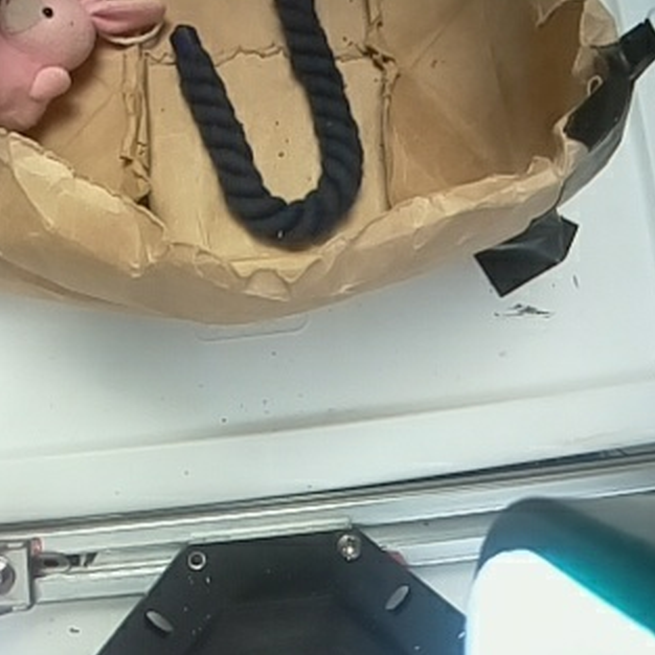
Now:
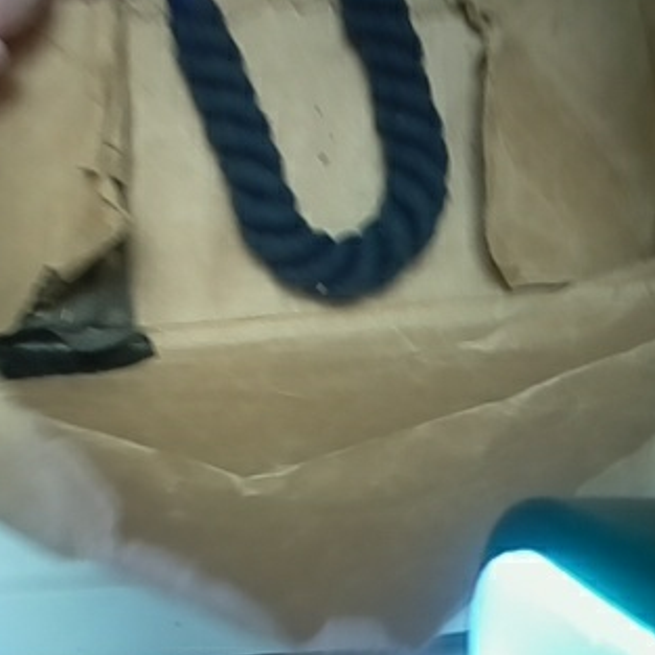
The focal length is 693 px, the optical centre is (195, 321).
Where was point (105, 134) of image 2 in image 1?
[135, 135]
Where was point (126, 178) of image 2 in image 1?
[149, 165]
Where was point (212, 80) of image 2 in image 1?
[205, 100]
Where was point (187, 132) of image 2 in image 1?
[189, 136]
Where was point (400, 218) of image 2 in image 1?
[330, 187]
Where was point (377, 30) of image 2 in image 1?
[313, 68]
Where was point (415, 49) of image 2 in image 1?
[339, 81]
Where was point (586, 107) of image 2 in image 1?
[456, 115]
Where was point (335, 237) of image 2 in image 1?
[288, 201]
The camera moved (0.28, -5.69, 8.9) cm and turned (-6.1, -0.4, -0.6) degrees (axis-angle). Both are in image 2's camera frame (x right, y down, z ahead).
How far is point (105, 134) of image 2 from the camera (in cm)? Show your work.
In image 1: (135, 135)
Lens distortion: small
Corrected for the turn = (135, 135) rotated by (6.1, 0.4, 0.6) degrees = (140, 53)
Disparity in y = 53 - 134 = -81 px
Pixels from centre = 53 - 321 = -268 px
Depth = (focal length * move down - pixels from centre * move ahead) / disparity = (693 * (-5.69) - (-268) * 8.9) / (-81) = (-3943.17 - (-2385.2)) / (-81) = -1557.97 / (-81) = 19.2 cm
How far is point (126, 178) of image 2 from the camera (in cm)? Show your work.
In image 1: (149, 165)
Lens distortion: small
Corrected for the turn = (149, 165) rotated by (6.1, 0.4, 0.6) degrees = (155, 85)
Disparity in y = 85 - 178 = -93 px
Pixels from centre = 85 - 321 = -236 px
Depth = (focal length * move down - pixels from centre * move ahead) / disparity = (693 * (-5.69) - (-236) * 8.9) / (-93) = (-3943.17 - (-2100.4)) / (-93) = -1842.77 / (-93) = 19.8 cm
